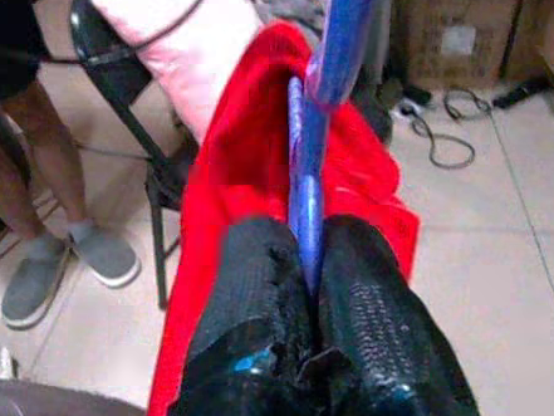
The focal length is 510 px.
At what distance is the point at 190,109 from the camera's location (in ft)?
2.62

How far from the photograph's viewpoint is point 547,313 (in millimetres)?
1007

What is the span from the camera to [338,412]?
60mm

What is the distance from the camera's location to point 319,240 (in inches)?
3.19

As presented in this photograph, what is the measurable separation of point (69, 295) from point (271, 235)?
1.25 meters

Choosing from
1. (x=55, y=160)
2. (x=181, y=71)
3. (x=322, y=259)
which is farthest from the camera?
(x=55, y=160)

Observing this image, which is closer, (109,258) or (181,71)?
(181,71)

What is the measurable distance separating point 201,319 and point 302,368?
0.054ft

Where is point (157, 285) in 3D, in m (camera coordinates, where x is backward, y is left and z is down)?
(-1.094, 0.259, 0.168)

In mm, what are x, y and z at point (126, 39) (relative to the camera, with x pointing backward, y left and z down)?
(-743, 225, -251)

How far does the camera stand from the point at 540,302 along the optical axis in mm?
1026

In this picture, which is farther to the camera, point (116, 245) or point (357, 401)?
point (116, 245)

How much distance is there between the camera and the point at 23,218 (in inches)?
45.71

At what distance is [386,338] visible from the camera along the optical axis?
0.203ft

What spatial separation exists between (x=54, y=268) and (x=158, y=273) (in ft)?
1.08

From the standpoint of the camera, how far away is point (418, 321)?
65 mm

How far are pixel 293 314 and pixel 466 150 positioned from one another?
1458mm

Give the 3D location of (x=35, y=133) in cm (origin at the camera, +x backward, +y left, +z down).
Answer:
(-106.4, 51.5, -15.9)

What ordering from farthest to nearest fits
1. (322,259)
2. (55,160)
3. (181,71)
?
(55,160) > (181,71) > (322,259)

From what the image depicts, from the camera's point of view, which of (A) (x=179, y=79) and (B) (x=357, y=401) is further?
(A) (x=179, y=79)

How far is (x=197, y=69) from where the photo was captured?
767mm

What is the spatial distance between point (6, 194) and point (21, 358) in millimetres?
361

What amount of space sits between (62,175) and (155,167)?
40.0cm
